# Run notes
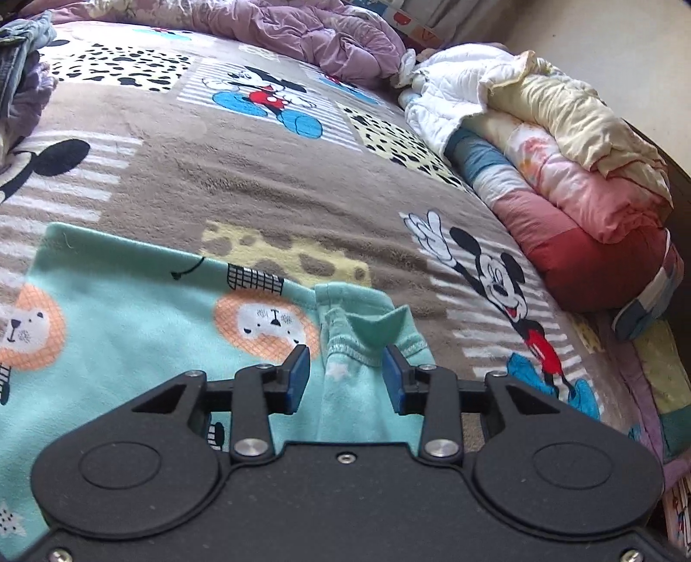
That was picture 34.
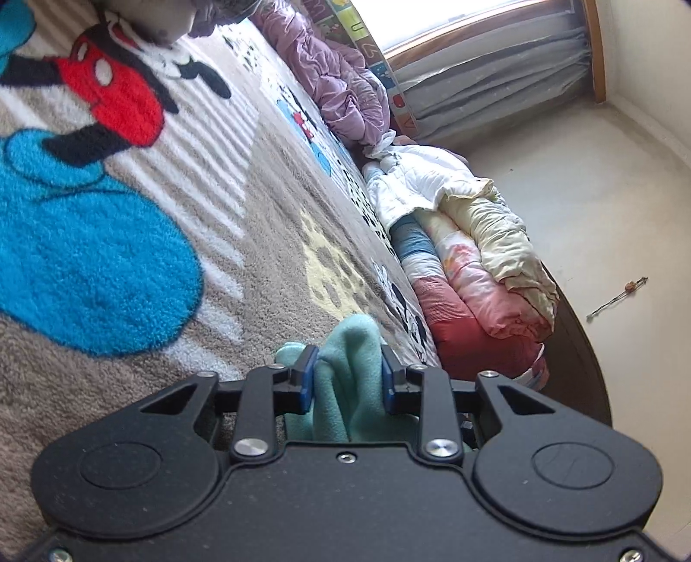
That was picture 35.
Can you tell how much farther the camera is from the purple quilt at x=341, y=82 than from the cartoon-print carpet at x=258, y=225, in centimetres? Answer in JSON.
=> {"value_cm": 95.6}
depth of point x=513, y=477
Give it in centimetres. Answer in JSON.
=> {"value_cm": 4.4}
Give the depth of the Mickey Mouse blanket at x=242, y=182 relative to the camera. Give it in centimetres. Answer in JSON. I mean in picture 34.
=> {"value_cm": 26.6}
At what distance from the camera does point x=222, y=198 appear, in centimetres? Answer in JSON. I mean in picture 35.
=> {"value_cm": 18.0}
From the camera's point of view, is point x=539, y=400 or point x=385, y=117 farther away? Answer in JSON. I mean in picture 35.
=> {"value": "point x=385, y=117"}
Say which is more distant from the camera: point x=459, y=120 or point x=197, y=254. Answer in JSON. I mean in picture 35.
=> {"value": "point x=459, y=120"}
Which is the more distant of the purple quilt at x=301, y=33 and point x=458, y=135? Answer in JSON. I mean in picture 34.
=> {"value": "purple quilt at x=301, y=33"}
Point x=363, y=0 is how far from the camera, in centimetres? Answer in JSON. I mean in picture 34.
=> {"value_cm": 102.4}
